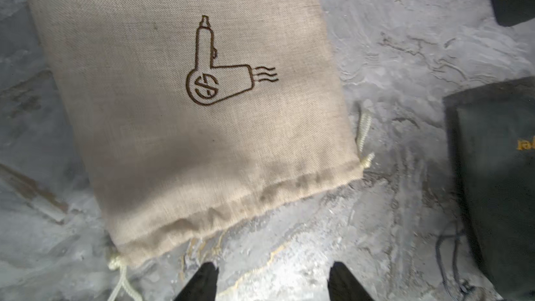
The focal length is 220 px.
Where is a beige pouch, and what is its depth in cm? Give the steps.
Position in the image: (188, 121)
Edge pixels: (77, 143), (337, 76)
Size in the image = sqrt((337 - 77)^2 + (143 - 76)^2) = 268 px
Physical size ≈ 20.2 cm
Distance from the camera = focal length * physical size / size in the image = 220 * 20.2 / 268 = 16.6 cm
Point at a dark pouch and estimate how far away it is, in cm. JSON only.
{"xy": [521, 189], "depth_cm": 23.7}
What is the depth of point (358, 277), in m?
0.214
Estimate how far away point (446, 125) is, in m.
0.262
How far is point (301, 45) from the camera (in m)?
0.189
